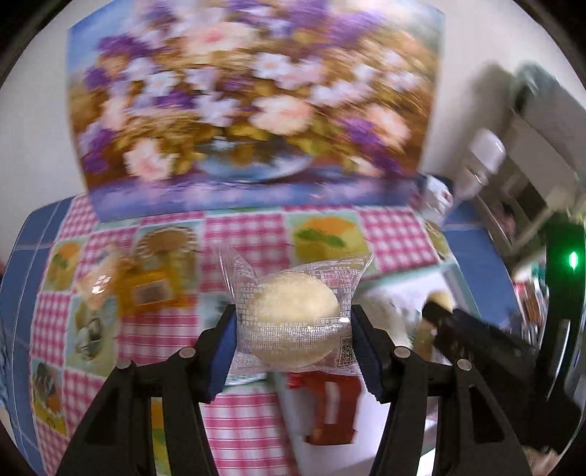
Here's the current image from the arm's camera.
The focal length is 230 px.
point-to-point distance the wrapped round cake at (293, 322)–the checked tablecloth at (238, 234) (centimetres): 22.7
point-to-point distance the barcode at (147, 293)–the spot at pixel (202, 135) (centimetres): 21.3
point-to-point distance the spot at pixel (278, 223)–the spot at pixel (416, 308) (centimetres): 23.4
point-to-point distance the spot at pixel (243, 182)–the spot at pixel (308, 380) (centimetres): 27.1
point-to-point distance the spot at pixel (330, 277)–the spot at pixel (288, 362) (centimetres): 5.5
